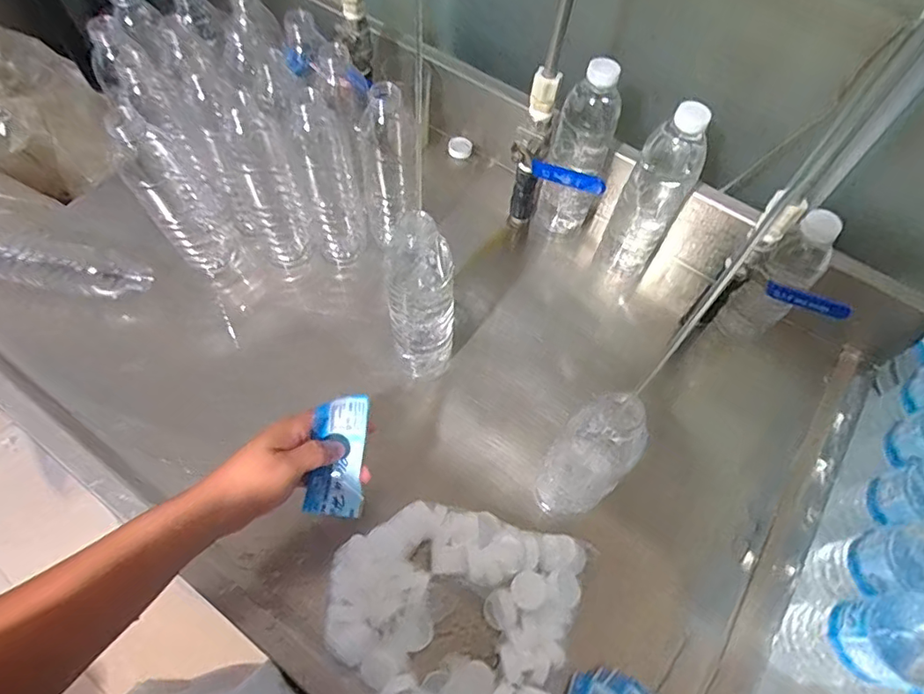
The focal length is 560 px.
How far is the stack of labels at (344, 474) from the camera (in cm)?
44.2
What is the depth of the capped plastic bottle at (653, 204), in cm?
60.5
